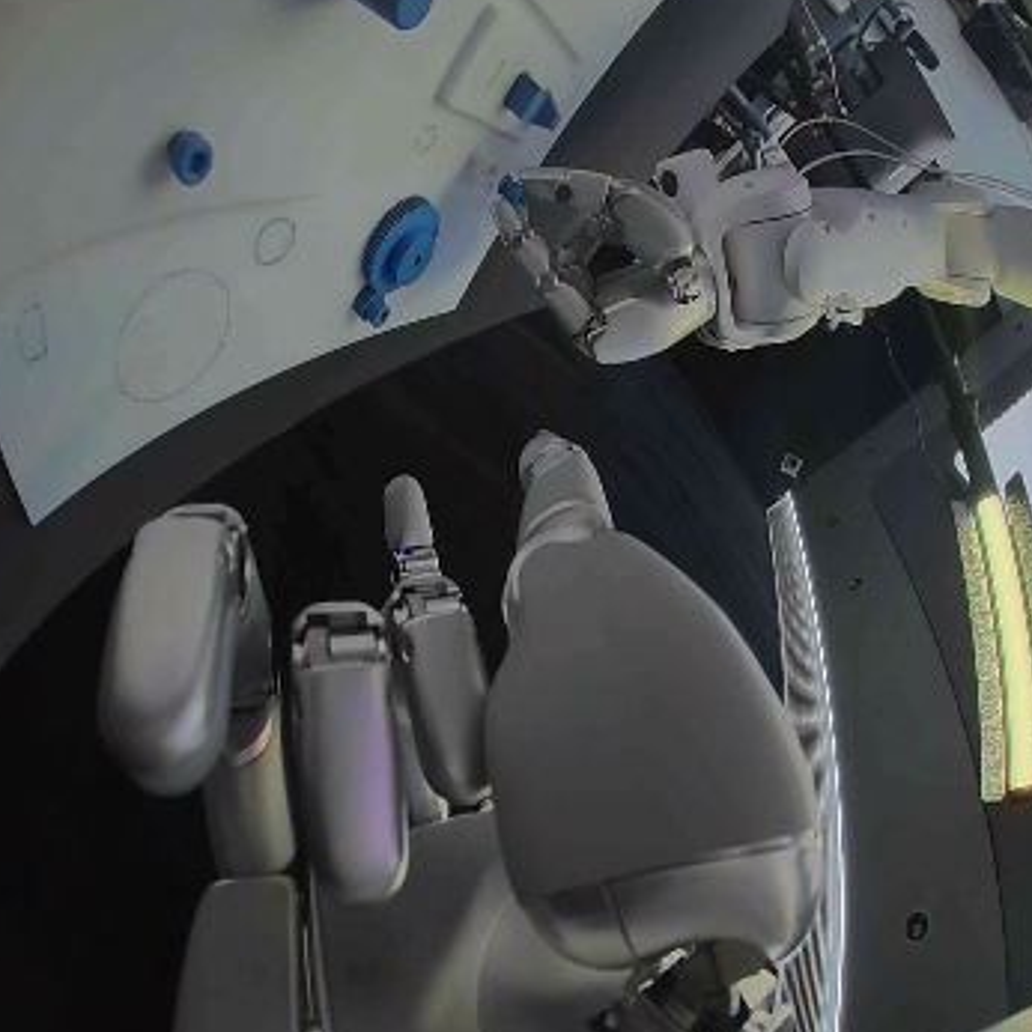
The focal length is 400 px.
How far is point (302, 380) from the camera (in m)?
0.283
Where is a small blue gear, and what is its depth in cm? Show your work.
Pixel: (404, 246)
Edge pixels: (358, 312), (431, 203)
Size in pixels = √((431 - 358)² + (312 - 203)²) = 131 px
Real size ≈ 7.8 cm
Distance from the camera = focal length × real size / size in pixels = 400 × 7.8 / 131 = 23.8 cm
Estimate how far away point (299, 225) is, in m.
0.161
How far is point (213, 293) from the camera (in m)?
0.145
